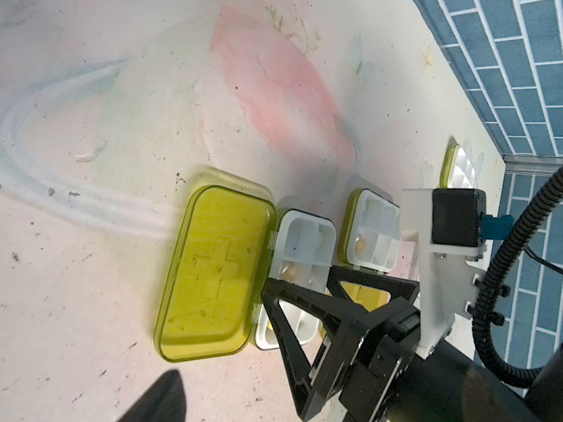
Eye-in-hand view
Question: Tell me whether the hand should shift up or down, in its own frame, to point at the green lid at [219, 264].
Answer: Down.

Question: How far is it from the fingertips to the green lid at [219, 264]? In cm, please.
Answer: Approximately 15.6 cm.

